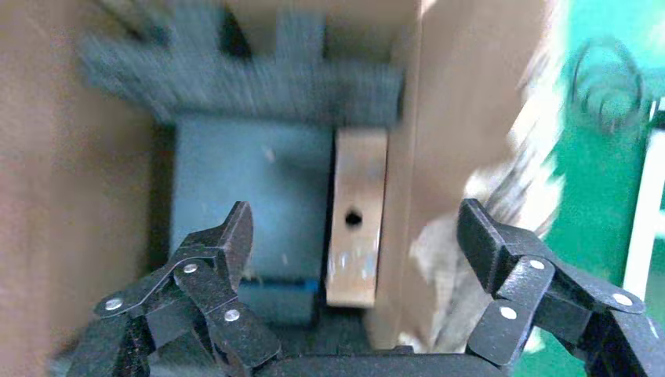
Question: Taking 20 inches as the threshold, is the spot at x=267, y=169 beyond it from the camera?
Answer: No.

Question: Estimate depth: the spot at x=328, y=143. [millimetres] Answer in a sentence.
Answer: From the viewpoint of this photo, the spot at x=328, y=143 is 298 millimetres away.

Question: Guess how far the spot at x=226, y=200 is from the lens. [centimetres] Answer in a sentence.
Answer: In camera coordinates, the spot at x=226, y=200 has a depth of 30.1 centimetres.

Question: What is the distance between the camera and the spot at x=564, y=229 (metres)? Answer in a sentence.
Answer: From where the picture was taken, the spot at x=564, y=229 is about 0.327 metres away.

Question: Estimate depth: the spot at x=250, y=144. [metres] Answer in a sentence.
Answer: The spot at x=250, y=144 lies at roughly 0.295 metres from the camera.

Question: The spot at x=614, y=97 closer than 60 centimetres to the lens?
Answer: Yes.

